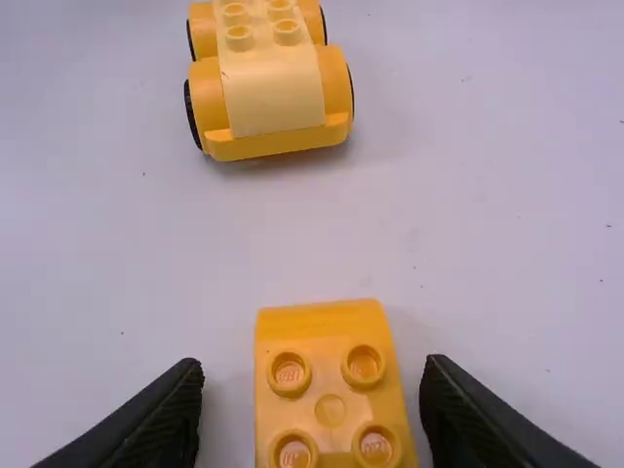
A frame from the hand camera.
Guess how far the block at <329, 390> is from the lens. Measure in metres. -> 0.079m
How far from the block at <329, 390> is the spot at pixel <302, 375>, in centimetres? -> 0.6cm
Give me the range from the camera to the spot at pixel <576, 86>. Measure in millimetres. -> 175mm
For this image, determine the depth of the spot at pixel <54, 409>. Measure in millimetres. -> 100mm
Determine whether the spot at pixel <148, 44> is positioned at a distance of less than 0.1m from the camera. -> No
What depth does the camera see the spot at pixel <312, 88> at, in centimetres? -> 12.6cm
